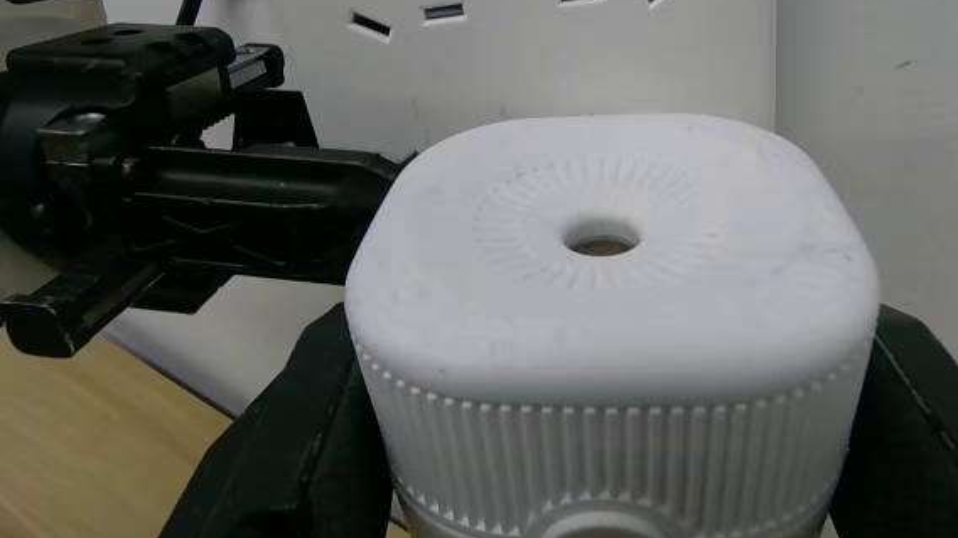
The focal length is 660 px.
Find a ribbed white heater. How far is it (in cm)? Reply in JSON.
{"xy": [613, 314], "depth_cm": 6.2}
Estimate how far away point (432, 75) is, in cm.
11.7
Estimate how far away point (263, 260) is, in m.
0.119
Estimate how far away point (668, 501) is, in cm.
6.4
